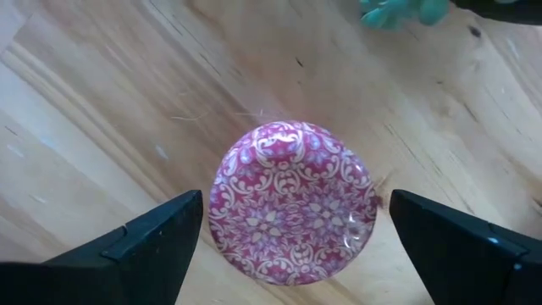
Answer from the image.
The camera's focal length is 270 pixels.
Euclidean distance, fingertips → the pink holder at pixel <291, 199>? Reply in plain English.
Distance from the fingertips to the pink holder at pixel <291, 199>: 13 mm.
